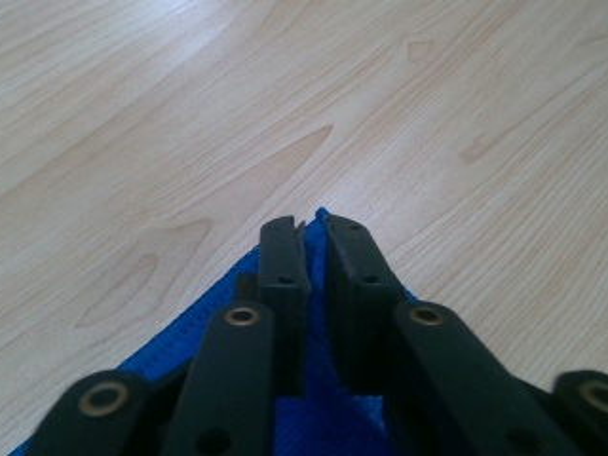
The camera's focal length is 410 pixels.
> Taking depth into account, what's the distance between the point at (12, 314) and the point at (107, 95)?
102 millimetres
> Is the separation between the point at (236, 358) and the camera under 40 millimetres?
nope
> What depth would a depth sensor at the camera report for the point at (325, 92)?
200 millimetres
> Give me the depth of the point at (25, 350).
132 millimetres
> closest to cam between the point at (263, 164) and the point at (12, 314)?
the point at (12, 314)
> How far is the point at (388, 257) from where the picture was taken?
169 millimetres
